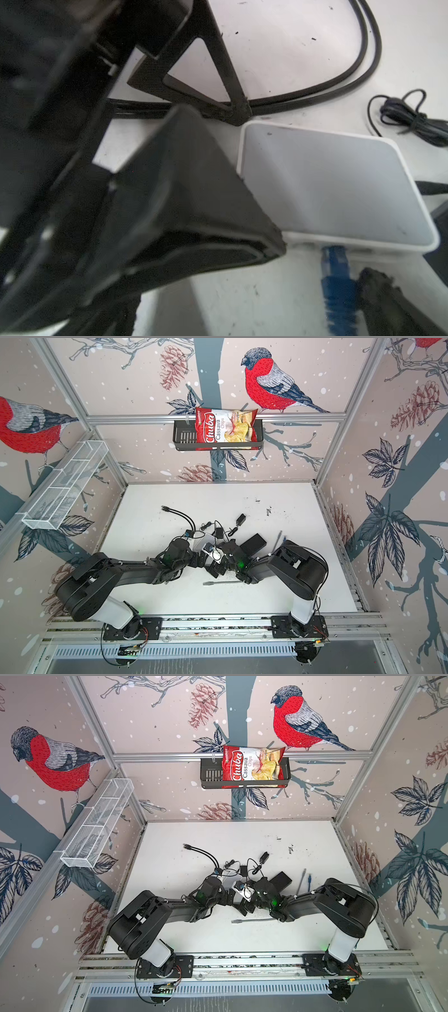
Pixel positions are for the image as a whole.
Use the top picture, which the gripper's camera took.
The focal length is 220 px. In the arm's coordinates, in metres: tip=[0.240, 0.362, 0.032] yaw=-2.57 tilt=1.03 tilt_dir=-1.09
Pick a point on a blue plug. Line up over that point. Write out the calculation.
Blue plug: pixel (334, 259)
Where the gripper would land: (241, 282)
Error right in the picture ~ 0.043 m
Error up in the picture ~ 0.008 m
Picture right, in the arm's axes = (cos(yaw), sin(yaw)) = (cos(-2.57), sin(-2.57)) = (-0.841, -0.541)
Picture up, in the arm's axes = (-sin(yaw), cos(yaw)) = (0.541, -0.841)
Move = error right * picture right + error up * picture up = 0.043 * (-0.841, -0.541) + 0.008 * (0.541, -0.841) = (-0.032, -0.030) m
New position = tip + move = (0.240, 0.362) + (-0.032, -0.030) = (0.208, 0.332) m
Distance to move = sqrt((-0.032)**2 + (-0.030)**2) = 0.044 m
Already lined up (within 0.02 m)? 0.044 >= 0.02, so no
